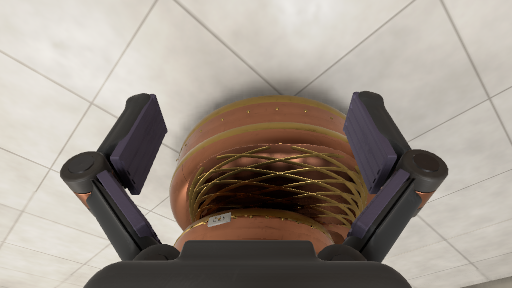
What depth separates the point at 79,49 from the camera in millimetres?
555

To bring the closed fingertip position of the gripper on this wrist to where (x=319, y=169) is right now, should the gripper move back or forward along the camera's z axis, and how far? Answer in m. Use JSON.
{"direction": "forward", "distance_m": 0.366}

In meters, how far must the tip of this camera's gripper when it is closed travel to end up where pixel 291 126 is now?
0.39

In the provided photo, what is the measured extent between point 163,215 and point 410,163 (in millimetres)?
1046

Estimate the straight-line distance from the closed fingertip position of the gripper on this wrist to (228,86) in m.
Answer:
0.50

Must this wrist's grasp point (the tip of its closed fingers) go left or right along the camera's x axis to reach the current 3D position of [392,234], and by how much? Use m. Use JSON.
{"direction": "right", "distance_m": 0.044}

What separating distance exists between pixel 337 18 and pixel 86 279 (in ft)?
5.96

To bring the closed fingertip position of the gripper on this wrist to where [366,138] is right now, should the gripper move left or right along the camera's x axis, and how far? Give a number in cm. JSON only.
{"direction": "right", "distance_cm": 4.9}

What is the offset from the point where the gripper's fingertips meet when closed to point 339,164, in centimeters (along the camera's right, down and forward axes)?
(16.3, 5.7, 36.6)

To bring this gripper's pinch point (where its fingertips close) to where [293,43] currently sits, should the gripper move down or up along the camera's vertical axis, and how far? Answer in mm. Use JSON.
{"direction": "up", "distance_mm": 195}

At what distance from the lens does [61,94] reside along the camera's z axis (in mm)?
633

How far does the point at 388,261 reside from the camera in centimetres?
129.8

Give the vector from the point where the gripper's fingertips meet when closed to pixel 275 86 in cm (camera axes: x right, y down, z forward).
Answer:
(4.7, -12.0, 48.0)

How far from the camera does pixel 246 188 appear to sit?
1.841 feet

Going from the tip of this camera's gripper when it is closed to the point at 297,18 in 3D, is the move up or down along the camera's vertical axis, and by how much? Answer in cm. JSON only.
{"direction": "up", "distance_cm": 23.1}

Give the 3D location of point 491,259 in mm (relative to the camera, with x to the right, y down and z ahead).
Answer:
(1165, 572, 1277)

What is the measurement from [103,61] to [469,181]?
1130 mm

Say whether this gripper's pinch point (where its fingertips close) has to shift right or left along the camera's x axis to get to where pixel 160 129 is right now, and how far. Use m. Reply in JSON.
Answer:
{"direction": "left", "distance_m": 0.048}

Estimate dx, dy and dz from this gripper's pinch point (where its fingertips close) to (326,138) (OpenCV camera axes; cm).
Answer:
(14.3, 0.6, 38.4)

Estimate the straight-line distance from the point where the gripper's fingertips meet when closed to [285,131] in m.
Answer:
0.38
